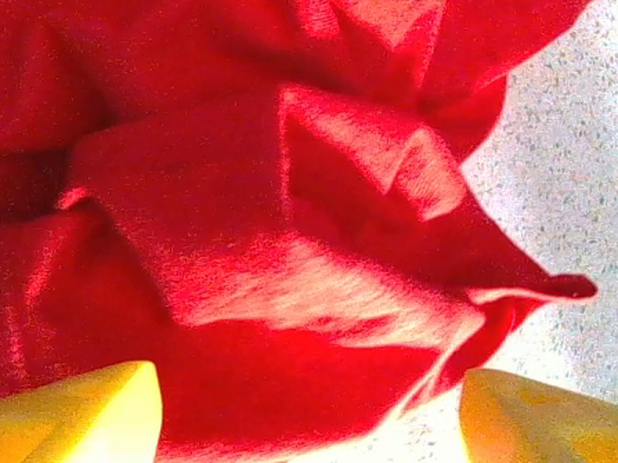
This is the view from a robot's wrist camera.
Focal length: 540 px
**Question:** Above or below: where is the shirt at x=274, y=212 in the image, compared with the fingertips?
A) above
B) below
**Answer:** A

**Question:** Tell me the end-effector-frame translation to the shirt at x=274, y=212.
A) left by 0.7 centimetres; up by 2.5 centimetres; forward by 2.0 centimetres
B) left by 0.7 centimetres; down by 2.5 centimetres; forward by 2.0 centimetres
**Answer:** A

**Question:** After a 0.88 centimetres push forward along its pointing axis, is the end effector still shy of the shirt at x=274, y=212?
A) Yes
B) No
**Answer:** A

